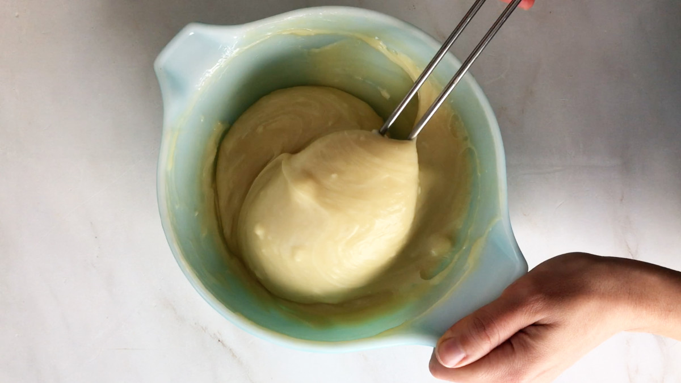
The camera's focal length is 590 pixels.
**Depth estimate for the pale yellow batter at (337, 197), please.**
40.4 centimetres

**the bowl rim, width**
22.9 centimetres

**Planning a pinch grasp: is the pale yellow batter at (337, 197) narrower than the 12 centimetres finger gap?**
no

